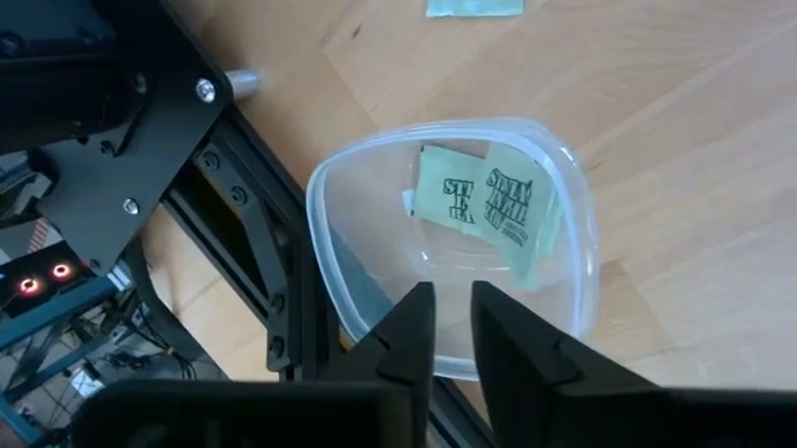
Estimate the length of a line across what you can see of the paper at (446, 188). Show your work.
Real size: about 2.5 cm
Edge pixels: (417, 184), (472, 193)
Size in the image = sqrt((472 - 417)^2 + (193 - 184)^2) = 56 px
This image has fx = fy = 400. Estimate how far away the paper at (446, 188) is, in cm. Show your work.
Distance = focal length * real size / size in the image = 400 * 2.5 / 56 = 17.9 cm
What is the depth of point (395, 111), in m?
0.173
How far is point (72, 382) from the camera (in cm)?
239.0
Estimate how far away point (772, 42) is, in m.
0.118
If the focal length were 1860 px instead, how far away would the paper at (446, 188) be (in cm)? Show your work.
Distance = focal length * real size / size in the image = 1860 * 2.5 / 56 = 83.0 cm
